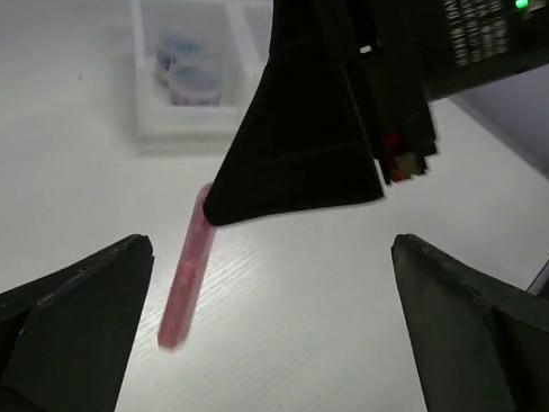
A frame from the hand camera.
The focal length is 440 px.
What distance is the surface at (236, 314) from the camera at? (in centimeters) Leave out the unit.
38.7
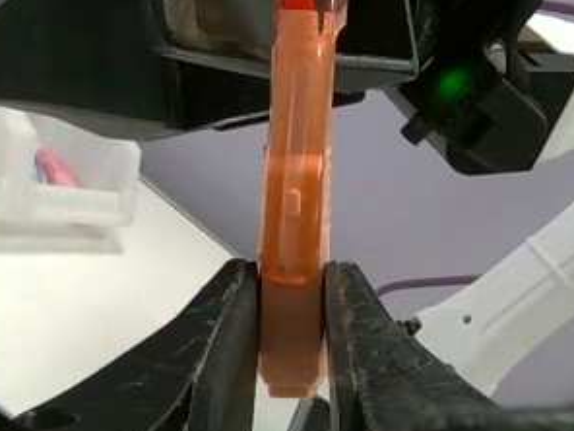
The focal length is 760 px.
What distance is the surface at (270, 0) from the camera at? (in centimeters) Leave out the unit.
15.9
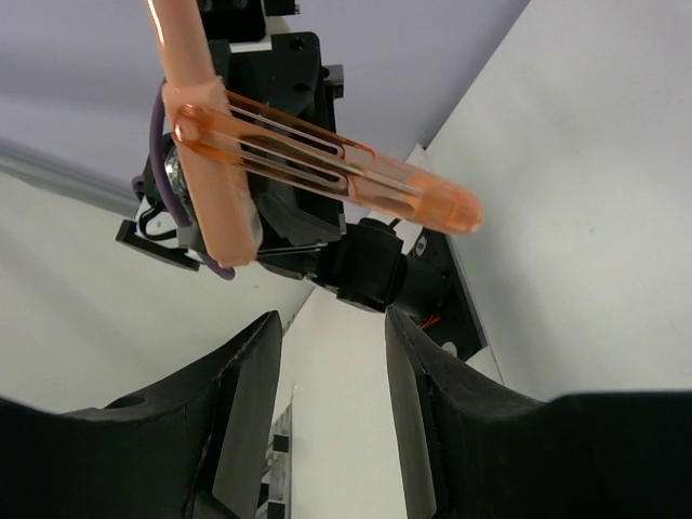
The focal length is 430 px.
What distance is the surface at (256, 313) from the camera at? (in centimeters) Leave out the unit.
94.3
